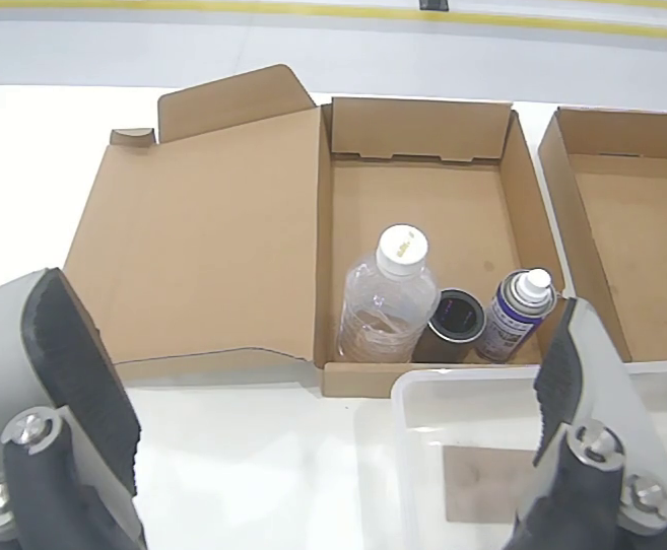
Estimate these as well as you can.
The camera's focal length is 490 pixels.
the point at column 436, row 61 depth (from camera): 2.073 metres
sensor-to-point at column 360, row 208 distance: 0.547 metres
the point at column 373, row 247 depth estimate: 0.519 metres
